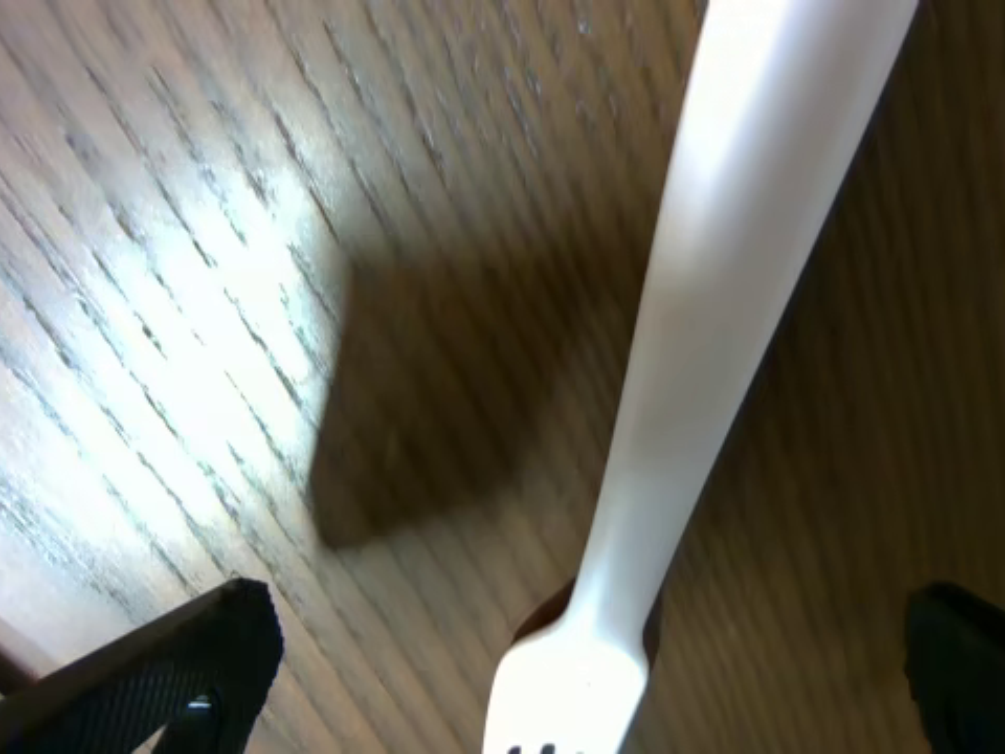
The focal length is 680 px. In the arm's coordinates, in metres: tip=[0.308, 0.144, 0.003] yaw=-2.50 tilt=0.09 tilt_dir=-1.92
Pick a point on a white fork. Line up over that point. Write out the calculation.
White fork: at (796, 55)
Going straight down, the gripper lands at: (570, 569)
Offset right in the picture ≈ 0.024 m
Offset up in the picture ≈ 0.072 m
Picture right, in the arm's axes = (cos(yaw), sin(yaw)) = (cos(-2.50), sin(-2.50)) = (-0.801, -0.598)
Picture up, in the arm's axes = (-sin(yaw), cos(yaw)) = (0.598, -0.801)
Move = offset right * picture right + offset up * picture up = 0.024 * (-0.801, -0.598) + 0.072 * (0.598, -0.801) = (0.024, -0.072) m
Goal = tip + move = (0.308, 0.144) + (0.024, -0.072) = (0.332, 0.072) m
Distance to move = sqrt(0.024^2 + (-0.072)^2) = 0.076 m
Lined up before moving (within 0.02 m)? 0.076 >= 0.02, so no
